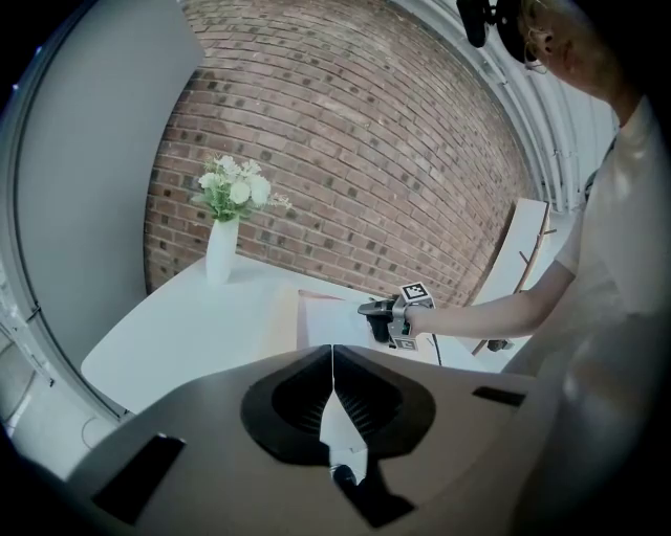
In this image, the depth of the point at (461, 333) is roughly 25.1 cm.
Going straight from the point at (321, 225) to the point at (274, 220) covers 19.5 cm.
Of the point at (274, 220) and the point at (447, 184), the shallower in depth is the point at (274, 220).
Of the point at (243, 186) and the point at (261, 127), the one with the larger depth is the point at (261, 127).
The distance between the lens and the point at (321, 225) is 65.3 cm.
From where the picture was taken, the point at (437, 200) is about 72.0 cm away.
